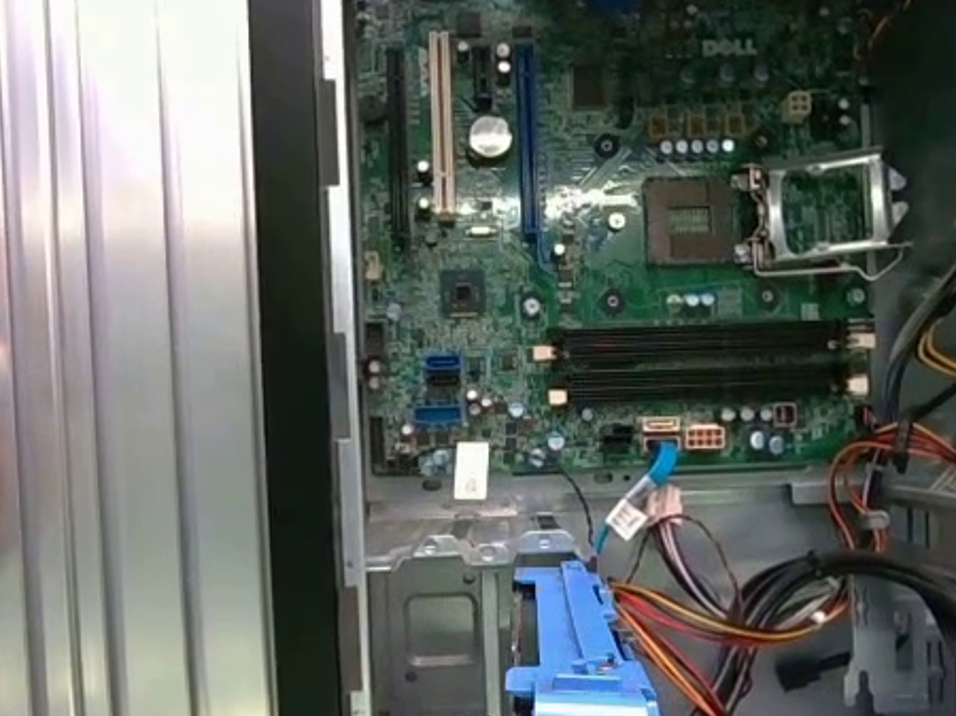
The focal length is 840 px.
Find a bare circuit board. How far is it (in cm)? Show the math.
Location: (568, 311)
Edge pixels: (609, 12), (618, 467)
Apparent size = √((618 − 609)² + (467 − 12)²) = 455 px
Real size ≈ 21.9 cm
Distance = focal length × real size / apparent size = 840 × 21.9 / 455 = 40.4 cm
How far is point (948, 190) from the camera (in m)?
0.35
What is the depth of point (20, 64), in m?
0.41
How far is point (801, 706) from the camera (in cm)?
42.4
